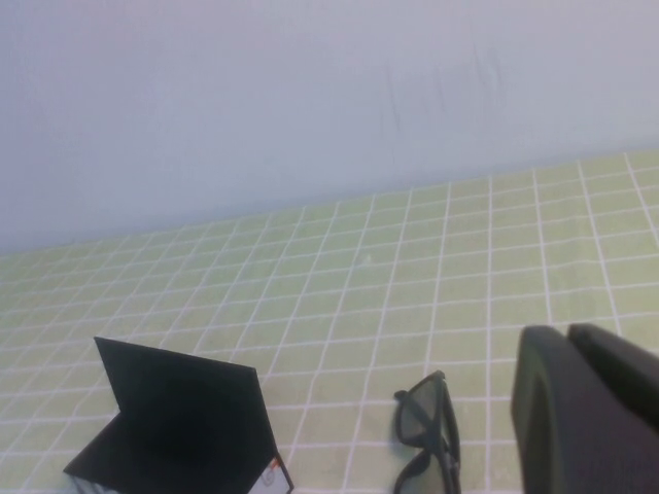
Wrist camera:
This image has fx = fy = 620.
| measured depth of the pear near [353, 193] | not in the image |
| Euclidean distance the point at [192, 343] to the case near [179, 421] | 184 millimetres |
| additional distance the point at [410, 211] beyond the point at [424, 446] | 321 millimetres |
